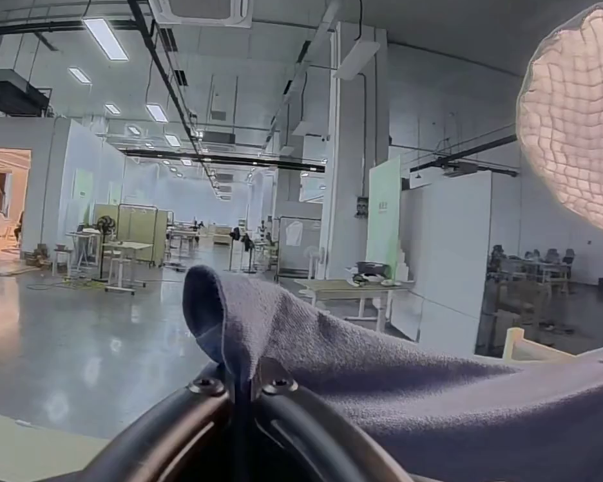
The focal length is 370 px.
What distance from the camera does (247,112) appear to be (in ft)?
25.450

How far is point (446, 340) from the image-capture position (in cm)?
331.0

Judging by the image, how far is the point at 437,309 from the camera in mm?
3566

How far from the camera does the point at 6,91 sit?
462.6 cm

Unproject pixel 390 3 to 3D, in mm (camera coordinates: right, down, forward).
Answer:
(1672, -3981, 5333)

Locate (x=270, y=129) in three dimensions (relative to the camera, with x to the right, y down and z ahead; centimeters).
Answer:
(-64.9, -244.0, 772.7)

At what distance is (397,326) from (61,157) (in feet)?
20.822

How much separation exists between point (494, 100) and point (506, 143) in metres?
1.084

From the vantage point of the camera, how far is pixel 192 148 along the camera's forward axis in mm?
7298

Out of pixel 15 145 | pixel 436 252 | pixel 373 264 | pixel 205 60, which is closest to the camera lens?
pixel 436 252

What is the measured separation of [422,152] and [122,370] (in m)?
7.358

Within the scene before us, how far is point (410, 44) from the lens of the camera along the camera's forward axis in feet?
21.624

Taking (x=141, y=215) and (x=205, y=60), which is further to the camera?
(x=205, y=60)

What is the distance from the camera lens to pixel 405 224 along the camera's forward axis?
4.498 meters

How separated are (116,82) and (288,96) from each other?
143.84 inches

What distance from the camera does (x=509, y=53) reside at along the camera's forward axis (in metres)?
6.299

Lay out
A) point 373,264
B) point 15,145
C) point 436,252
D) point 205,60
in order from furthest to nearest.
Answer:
point 205,60 > point 15,145 > point 373,264 > point 436,252

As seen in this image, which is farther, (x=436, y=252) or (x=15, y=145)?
(x=15, y=145)

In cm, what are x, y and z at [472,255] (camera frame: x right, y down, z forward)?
(151.0, 15.0, 305.3)

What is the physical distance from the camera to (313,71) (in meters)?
7.028

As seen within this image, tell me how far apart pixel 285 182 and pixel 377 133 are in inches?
85.45

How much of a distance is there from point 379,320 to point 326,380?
4213 millimetres

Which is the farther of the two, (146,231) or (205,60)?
(205,60)
